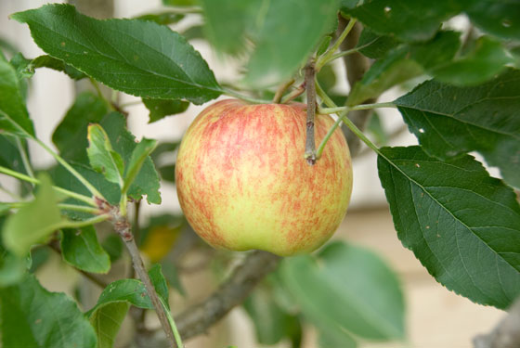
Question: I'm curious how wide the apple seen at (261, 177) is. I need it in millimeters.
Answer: 71

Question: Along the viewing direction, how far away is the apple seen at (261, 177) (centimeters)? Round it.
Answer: 33

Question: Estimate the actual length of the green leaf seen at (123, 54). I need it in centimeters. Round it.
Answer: 9

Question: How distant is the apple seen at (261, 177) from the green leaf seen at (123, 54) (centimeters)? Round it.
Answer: 8

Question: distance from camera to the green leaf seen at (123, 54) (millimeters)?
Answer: 349

